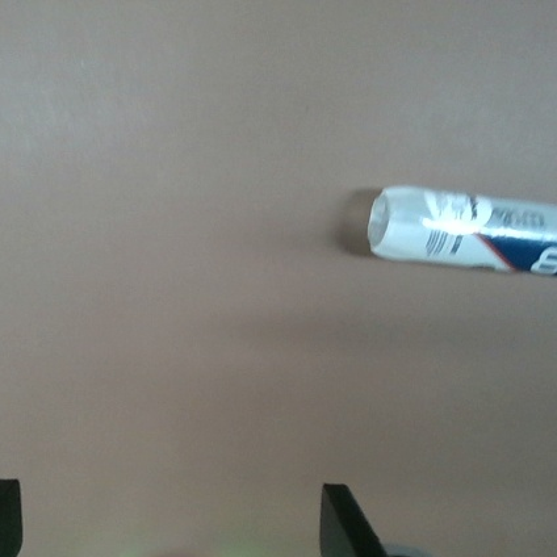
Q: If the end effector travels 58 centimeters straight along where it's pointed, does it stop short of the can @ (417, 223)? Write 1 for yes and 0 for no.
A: 0
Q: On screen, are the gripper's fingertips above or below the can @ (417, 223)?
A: below
